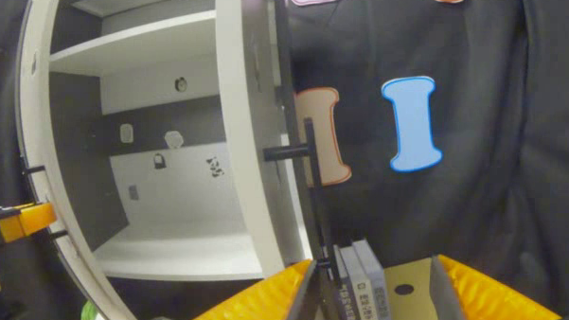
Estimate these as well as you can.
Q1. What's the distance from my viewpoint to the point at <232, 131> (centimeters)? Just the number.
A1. 15.5

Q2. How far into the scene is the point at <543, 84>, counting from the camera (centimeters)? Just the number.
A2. 60.3

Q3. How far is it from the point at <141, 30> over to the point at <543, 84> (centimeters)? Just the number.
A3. 97.4

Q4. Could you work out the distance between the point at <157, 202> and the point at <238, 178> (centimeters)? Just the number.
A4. 57.8

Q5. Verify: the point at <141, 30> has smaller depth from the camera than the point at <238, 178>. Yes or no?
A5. no

